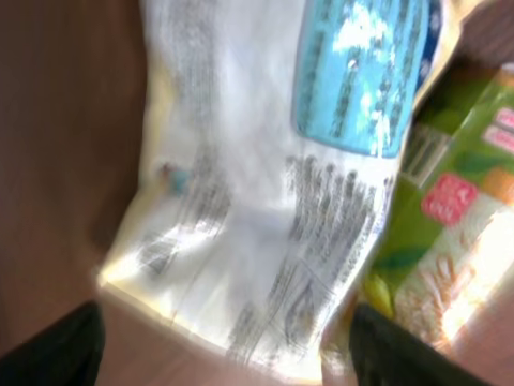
In the image from the wrist camera, what shift lines the gripper up on the green packet (cm)?
8.1 right / 1.8 up

What's the forward offset of the green packet from the fingertips along the tool axis (cm)?
2.5

